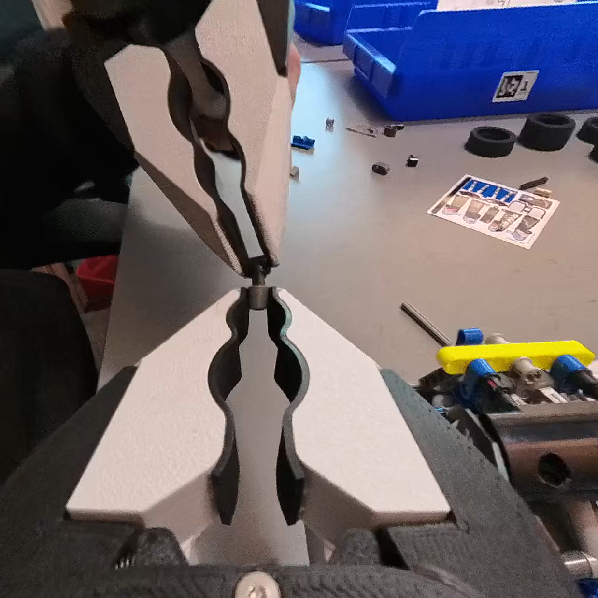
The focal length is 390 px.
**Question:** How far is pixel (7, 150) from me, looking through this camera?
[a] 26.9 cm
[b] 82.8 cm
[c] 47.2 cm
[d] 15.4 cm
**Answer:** [a]

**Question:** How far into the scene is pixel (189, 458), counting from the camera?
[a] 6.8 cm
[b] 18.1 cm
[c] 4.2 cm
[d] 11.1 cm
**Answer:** [a]

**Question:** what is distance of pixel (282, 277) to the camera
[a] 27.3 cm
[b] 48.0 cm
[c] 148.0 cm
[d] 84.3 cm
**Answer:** [a]

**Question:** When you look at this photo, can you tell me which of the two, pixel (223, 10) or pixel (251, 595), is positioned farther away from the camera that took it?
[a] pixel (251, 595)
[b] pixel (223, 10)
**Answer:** [b]

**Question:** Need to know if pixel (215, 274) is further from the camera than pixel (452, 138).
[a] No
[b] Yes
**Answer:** [a]

